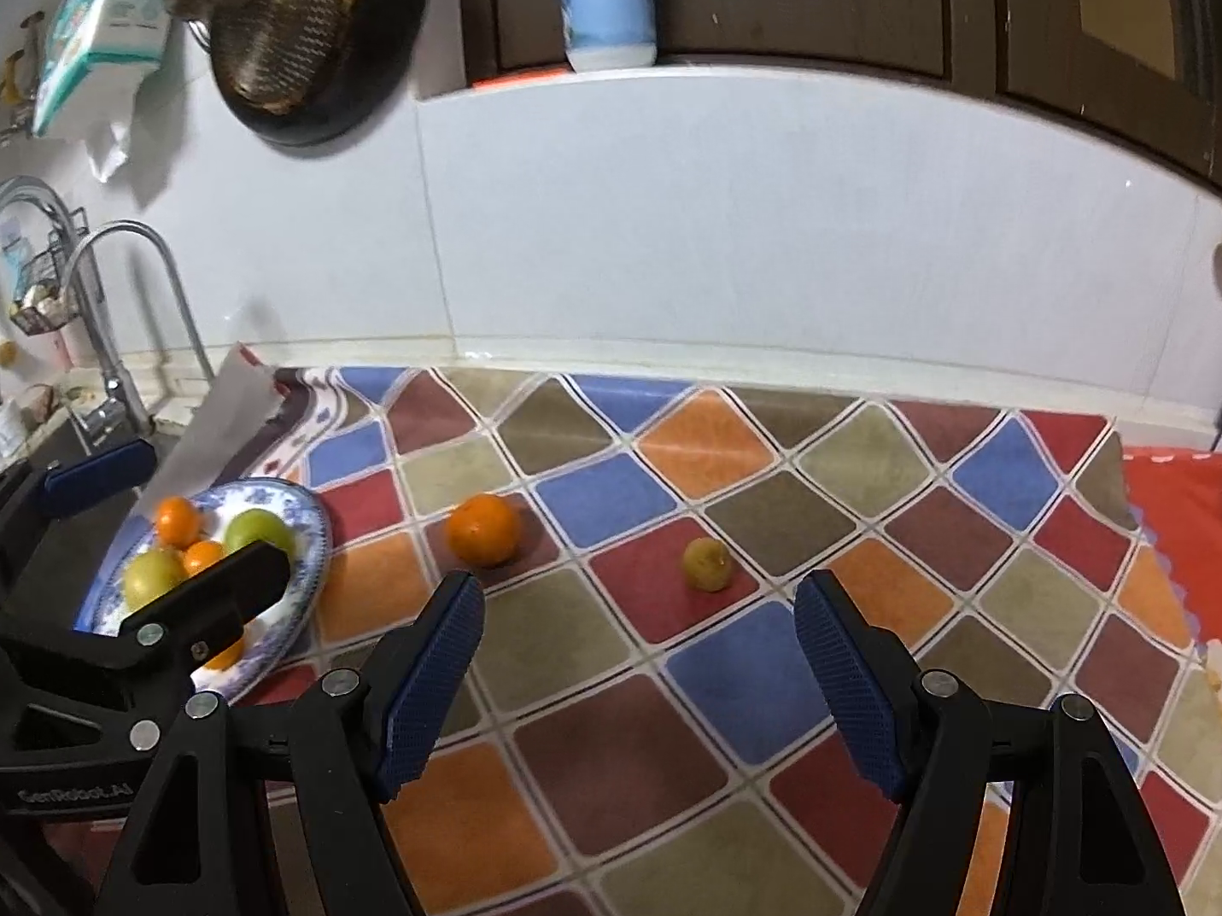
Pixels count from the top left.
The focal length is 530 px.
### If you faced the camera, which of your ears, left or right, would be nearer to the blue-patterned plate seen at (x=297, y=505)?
right

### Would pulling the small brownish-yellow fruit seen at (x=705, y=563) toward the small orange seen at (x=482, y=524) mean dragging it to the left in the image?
yes

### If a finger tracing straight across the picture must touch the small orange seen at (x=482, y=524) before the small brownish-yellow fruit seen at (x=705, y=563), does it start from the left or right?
left

